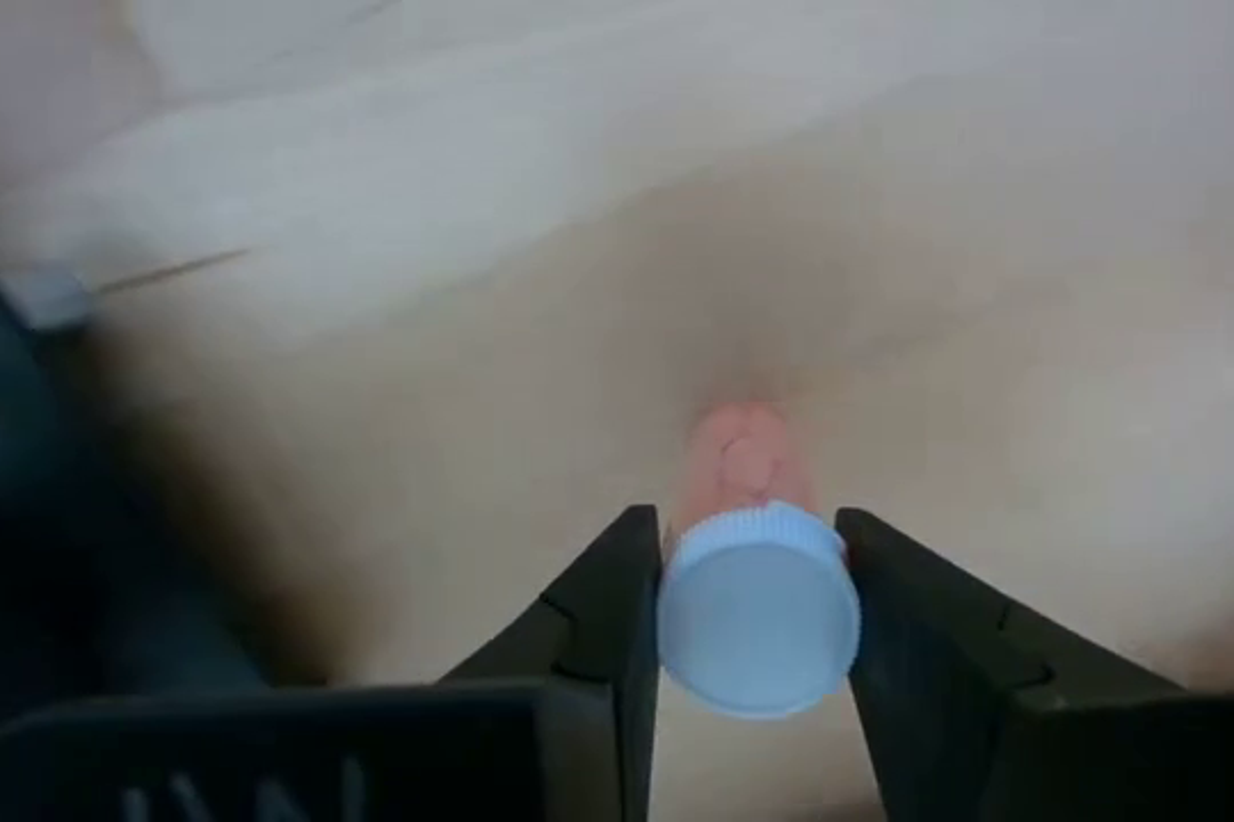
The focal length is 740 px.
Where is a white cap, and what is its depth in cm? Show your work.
Location: (755, 601)
Edges: (730, 512), (781, 715)
Size in the image = √((781 - 730)² + (715 - 512)²) = 209 px
Physical size ≈ 2.6 cm
Distance = focal length · physical size / size in the image = 740 · 2.6 / 209 = 9.2 cm
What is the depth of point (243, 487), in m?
0.162
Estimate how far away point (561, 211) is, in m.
0.145
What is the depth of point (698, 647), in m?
0.091
